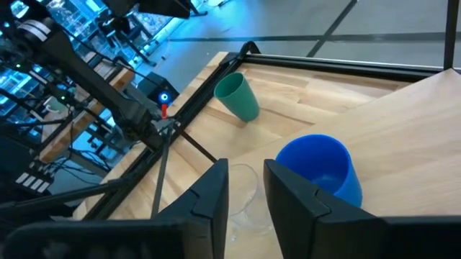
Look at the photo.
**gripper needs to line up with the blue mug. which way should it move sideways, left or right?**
Right

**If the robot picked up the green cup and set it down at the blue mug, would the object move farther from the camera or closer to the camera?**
Closer

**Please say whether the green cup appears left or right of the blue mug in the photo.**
Left

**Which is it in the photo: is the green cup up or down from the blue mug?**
Up

